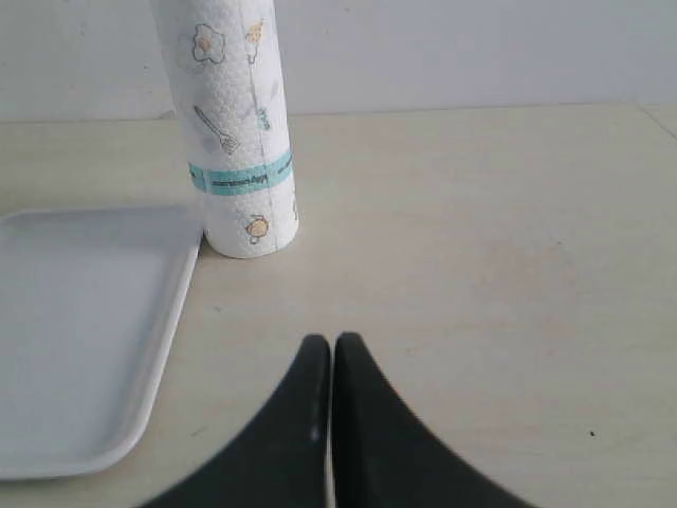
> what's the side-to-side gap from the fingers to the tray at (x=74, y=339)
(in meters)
Left: 0.176 m.
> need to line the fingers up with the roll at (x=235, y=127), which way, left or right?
Left.
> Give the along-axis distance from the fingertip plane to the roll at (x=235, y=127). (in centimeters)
26.5 cm.
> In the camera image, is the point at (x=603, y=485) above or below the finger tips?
Below.
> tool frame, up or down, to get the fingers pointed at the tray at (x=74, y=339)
Down.
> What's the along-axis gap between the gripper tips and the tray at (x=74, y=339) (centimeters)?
21.0 cm.
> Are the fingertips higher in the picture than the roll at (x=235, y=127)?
No.
